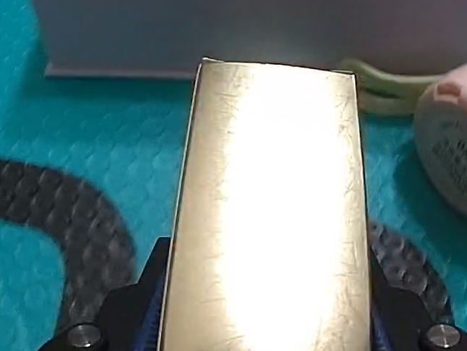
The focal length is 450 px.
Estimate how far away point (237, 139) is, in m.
0.109
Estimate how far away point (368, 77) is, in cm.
15.5
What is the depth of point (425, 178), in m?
0.152
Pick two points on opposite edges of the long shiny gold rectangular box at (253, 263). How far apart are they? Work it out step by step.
Actual size ~ 4.3 cm
Edges: (170, 258), (368, 272)
Apparent size = sqrt((368 - 170)**2 + (272 - 258)**2) = 198 px
